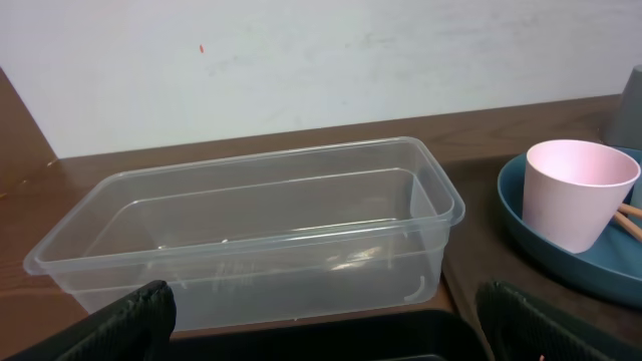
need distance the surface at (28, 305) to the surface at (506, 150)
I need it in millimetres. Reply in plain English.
The 3D distance between the surface at (28, 305) and the surface at (506, 150) comes to 600 millimetres.
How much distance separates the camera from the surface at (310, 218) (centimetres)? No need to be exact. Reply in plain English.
Relative to the camera, the surface at (310, 218) sits at a depth of 36 centimetres.
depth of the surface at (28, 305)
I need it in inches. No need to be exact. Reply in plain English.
The estimated depth of the surface at (28, 305) from the camera is 13 inches.
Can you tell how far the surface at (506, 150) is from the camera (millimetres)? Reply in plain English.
The z-distance from the camera to the surface at (506, 150) is 464 millimetres.
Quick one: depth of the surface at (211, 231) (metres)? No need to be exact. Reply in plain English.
From where the picture was taken, the surface at (211, 231) is about 0.36 metres away.
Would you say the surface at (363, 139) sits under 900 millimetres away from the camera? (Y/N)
Y
